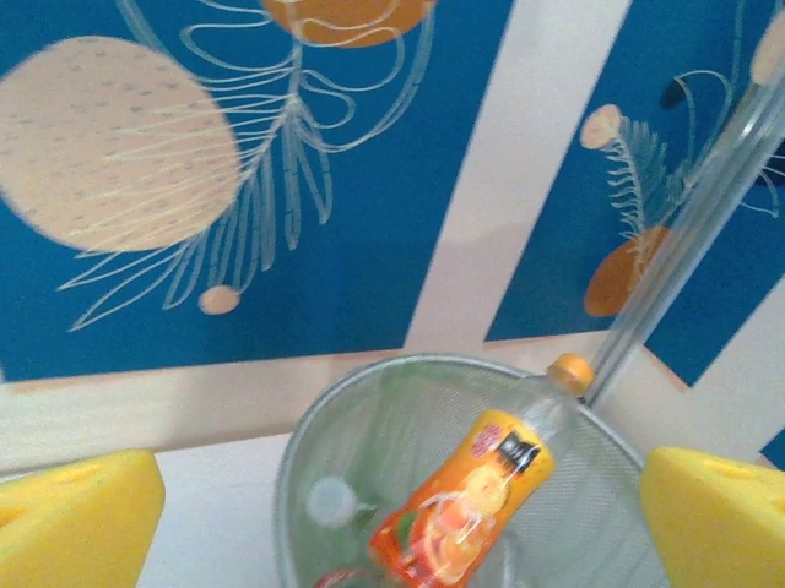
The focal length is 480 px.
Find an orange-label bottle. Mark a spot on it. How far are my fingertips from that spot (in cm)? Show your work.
Where the fingertips would meet: pixel (401, 472), depth ~ 9.4 cm
Orange-label bottle: pixel (472, 508), depth ~ 29.7 cm
Forward = object depth - fingertip depth = 29.7 - 9.4 = 20.3 cm
Right of the fingertips ~ 4.8 cm
Down from the fingertips ~ 9.9 cm
Total distance = sqrt(forward**2 + right**2 + down**2) = sqrt(20.3**2 + 4.8**2 + 9.9**2) = 23.1 cm
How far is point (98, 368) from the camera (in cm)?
47.3
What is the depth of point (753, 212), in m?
0.619
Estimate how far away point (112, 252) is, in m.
0.410
